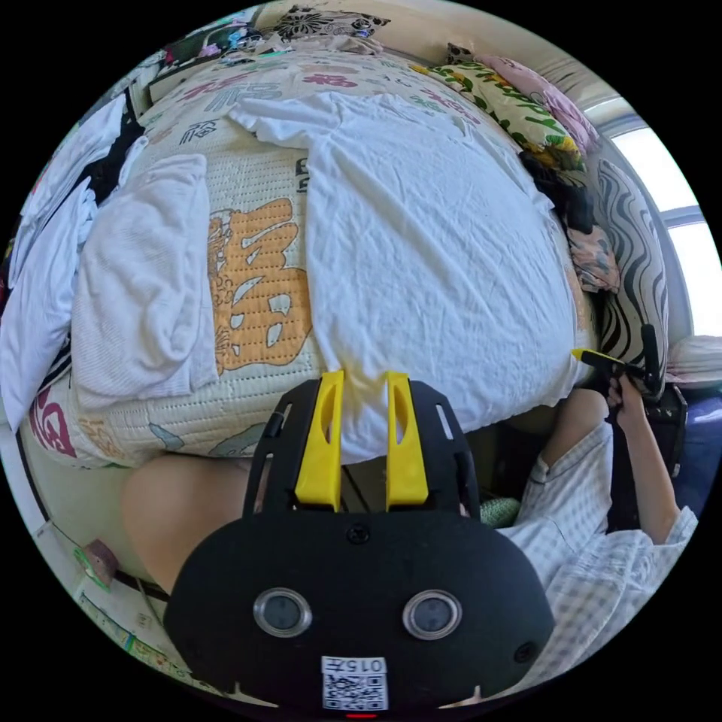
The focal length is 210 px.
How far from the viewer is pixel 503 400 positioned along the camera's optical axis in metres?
0.287

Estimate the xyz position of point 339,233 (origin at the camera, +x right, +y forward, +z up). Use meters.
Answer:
(-0.026, 0.199, 0.145)

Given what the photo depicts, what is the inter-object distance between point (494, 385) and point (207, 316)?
0.355 m

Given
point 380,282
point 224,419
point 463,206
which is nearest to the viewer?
point 224,419

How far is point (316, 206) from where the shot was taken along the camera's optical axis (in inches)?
7.61

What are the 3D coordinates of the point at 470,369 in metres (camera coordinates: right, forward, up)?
(0.135, 0.250, -0.001)

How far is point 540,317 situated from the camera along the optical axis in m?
0.308

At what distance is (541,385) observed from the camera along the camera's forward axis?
32.7 cm

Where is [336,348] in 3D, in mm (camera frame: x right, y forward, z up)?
(-25, 193, 19)

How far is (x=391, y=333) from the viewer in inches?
8.40

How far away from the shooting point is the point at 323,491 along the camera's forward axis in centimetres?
6.2

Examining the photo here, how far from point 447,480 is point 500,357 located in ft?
0.892

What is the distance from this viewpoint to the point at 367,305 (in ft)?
0.676

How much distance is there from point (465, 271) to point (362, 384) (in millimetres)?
208

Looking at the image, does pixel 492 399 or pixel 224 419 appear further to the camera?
pixel 492 399

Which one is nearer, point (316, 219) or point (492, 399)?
point (316, 219)

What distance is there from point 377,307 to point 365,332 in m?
0.030

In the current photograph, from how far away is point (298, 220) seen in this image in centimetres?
19.0

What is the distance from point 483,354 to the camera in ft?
0.843

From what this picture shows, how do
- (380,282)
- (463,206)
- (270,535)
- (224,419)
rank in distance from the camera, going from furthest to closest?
(463,206) → (380,282) → (224,419) → (270,535)

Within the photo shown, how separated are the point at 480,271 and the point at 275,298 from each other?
272 mm

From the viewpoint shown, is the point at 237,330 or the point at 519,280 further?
the point at 519,280

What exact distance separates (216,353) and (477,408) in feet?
1.031
